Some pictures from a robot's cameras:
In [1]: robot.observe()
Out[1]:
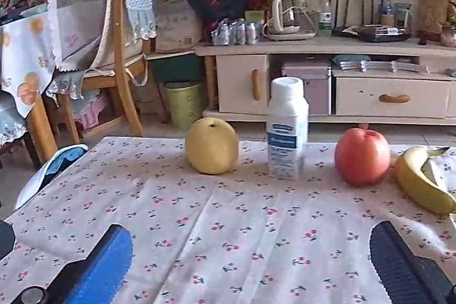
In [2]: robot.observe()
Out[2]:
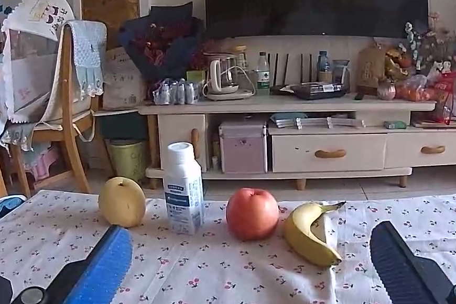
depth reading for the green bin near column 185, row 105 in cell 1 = 1.671 m
